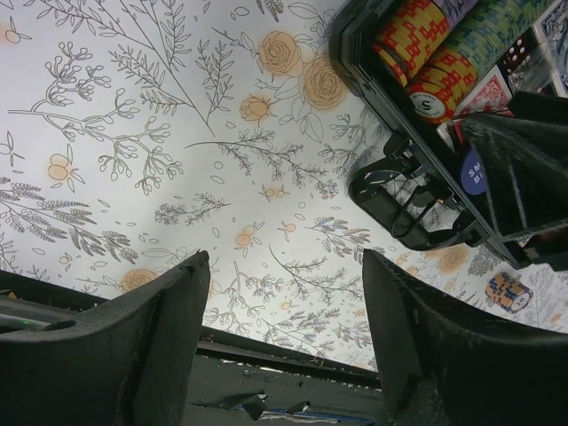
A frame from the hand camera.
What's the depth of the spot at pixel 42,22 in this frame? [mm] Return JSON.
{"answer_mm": 184}

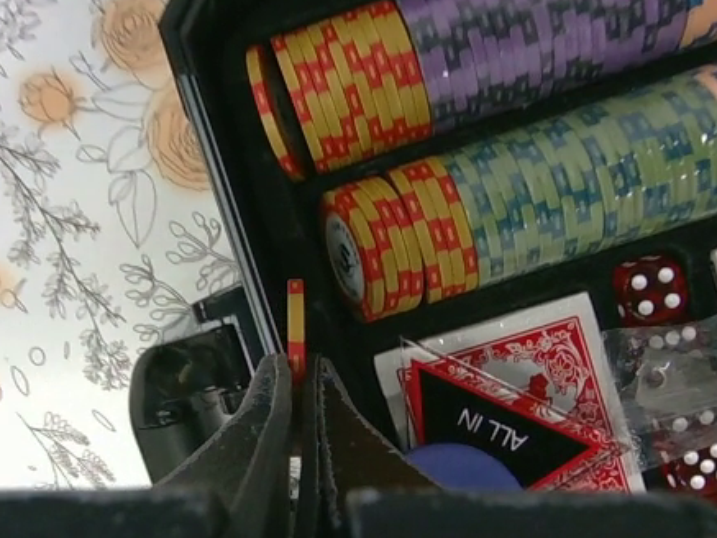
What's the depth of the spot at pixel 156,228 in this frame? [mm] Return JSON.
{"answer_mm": 217}

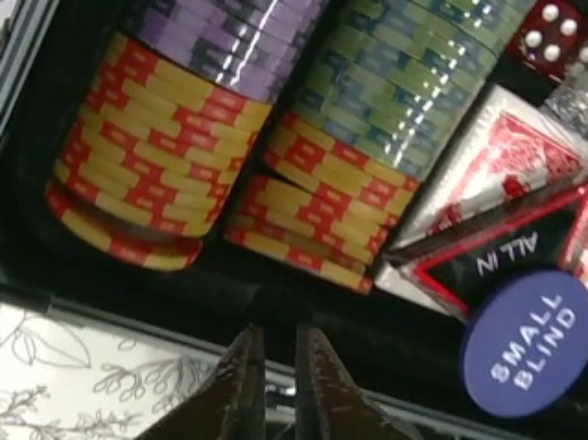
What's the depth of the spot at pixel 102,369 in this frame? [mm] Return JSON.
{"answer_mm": 223}

